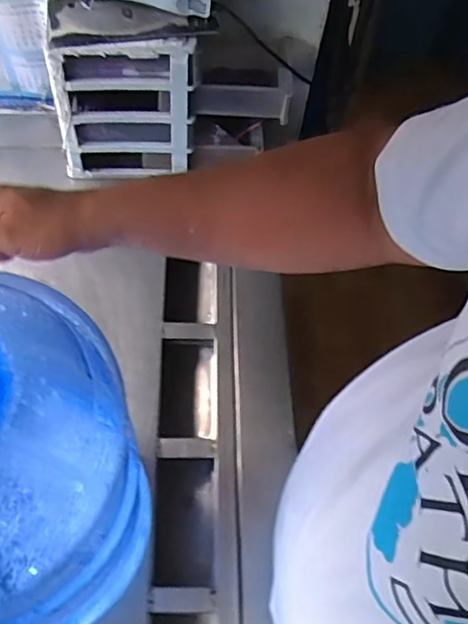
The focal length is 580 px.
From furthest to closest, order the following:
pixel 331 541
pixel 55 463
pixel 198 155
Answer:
pixel 198 155 > pixel 55 463 > pixel 331 541

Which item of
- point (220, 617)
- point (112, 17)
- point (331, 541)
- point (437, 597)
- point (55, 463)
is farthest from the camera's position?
point (112, 17)

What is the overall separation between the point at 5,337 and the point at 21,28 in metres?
0.738

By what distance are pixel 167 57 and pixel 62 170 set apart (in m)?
0.305

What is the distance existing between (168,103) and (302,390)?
0.773m

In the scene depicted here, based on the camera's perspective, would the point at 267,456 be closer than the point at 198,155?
Yes

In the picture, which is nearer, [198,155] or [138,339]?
[138,339]

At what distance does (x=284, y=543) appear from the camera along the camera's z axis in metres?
0.408

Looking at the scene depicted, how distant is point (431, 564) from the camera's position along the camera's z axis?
0.264 m

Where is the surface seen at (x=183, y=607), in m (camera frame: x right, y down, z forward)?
(-0.058, 0.333, 0.664)

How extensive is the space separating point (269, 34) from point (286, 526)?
0.784 metres

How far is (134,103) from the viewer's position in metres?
0.850

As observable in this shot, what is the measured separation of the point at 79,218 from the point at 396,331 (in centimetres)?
108.0

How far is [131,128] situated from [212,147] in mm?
139

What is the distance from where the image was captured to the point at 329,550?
0.336 meters

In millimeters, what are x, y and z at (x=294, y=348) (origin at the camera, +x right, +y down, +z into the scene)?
(137, 83, 1370)

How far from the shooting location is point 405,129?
0.359 m

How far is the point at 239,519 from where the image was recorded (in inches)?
27.67

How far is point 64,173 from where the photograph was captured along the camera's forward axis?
97.5 centimetres

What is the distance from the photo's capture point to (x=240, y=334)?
0.804 meters

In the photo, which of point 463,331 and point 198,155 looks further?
point 198,155

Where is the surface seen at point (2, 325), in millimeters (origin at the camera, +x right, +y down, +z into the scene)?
(-162, 9, 392)

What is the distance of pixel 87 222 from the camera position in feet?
1.380
